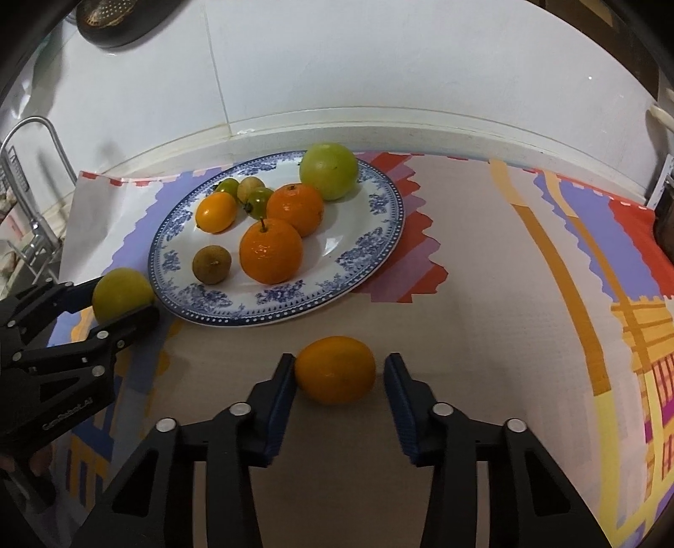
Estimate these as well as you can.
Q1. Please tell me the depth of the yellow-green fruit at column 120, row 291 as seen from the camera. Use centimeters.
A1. 11.9 centimetres

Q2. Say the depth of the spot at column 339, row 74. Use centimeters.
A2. 20.1 centimetres

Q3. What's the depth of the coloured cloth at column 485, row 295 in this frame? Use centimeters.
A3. 14.9 centimetres

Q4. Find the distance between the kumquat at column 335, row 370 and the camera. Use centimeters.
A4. 10.0 centimetres

